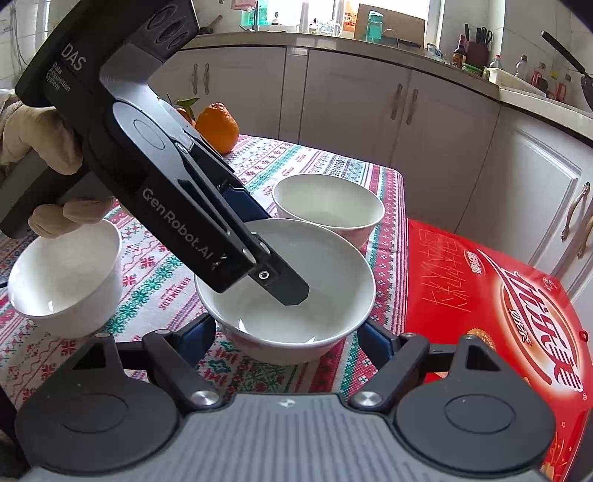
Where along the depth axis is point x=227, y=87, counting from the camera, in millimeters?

Its depth is about 973 mm.

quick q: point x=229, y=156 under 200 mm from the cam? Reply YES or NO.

NO.

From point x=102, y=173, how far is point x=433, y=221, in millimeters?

Just about 1220 mm.

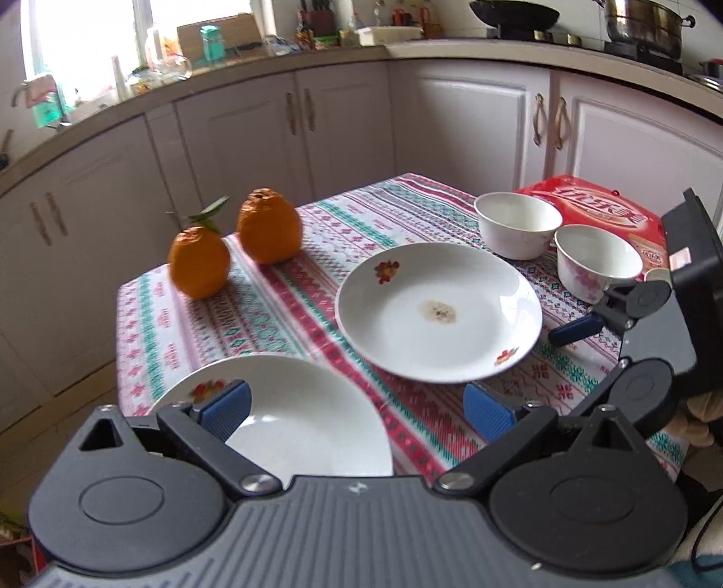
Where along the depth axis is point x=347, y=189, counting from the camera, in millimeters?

Its depth is about 1198 mm.

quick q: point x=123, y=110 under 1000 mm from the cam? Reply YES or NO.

YES.

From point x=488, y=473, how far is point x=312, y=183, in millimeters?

Just about 1147 mm.

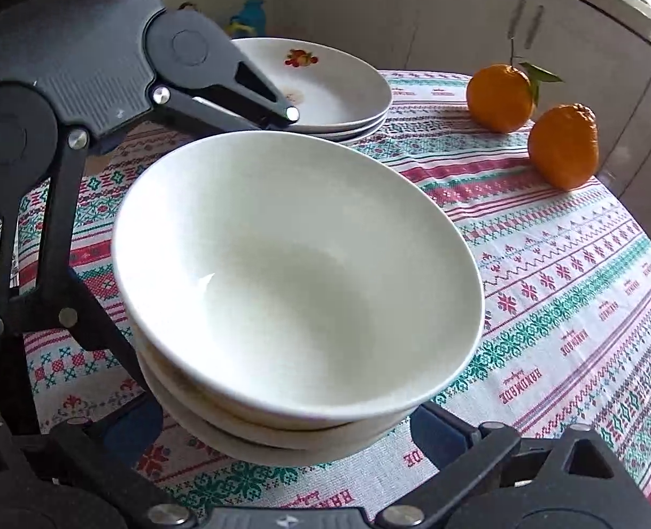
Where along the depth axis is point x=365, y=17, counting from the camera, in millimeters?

Its depth is about 1311 mm.

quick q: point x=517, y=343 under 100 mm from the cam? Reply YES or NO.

NO.

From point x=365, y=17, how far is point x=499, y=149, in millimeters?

Just about 1239 mm.

